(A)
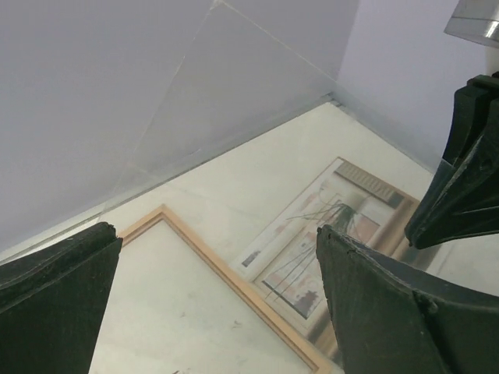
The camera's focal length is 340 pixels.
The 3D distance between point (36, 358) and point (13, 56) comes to 0.50 m.
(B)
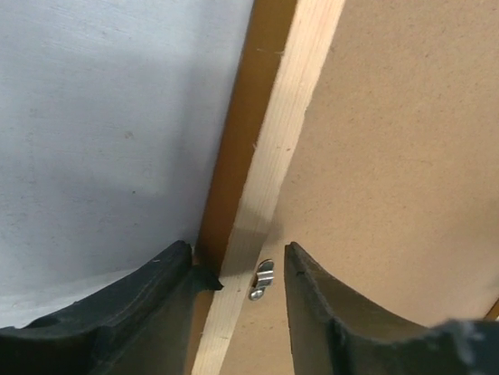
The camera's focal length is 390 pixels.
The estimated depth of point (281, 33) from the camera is 0.11 m.
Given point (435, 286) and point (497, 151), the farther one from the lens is point (435, 286).
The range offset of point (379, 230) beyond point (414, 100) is 0.04 m.
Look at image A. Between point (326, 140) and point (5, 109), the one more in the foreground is point (5, 109).
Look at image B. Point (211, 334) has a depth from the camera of 0.15 m.
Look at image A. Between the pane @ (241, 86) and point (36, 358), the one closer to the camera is point (36, 358).
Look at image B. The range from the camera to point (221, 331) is 0.15 m.
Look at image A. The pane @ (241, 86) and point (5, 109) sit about 0.47 m from each other.
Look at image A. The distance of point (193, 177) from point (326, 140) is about 0.35 m.
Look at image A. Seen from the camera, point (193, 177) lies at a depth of 0.78 m.
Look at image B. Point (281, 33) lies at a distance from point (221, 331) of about 0.11 m.
